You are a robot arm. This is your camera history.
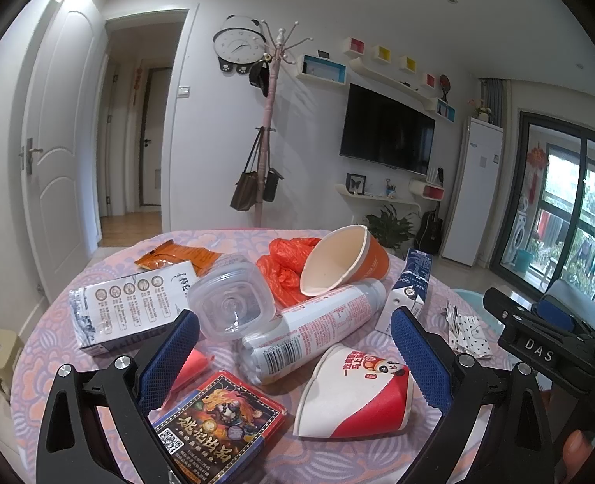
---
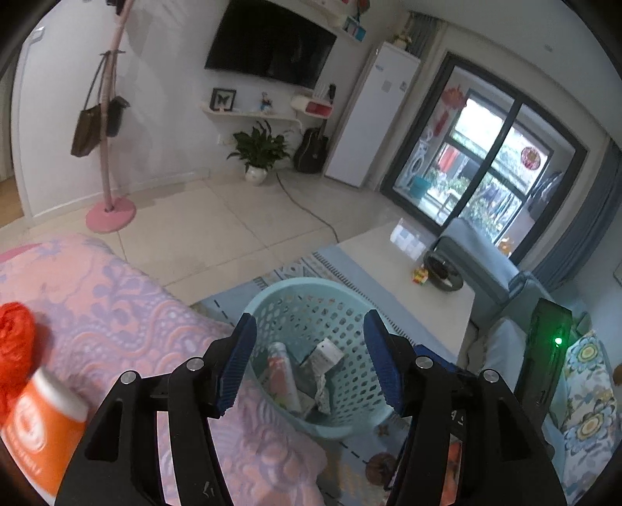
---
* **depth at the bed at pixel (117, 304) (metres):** 0.17
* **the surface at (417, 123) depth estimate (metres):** 2.32
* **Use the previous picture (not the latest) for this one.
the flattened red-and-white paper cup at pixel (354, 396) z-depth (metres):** 0.13
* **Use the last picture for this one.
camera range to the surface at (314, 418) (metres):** 0.39
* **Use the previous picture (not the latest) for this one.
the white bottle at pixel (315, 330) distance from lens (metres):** 0.18
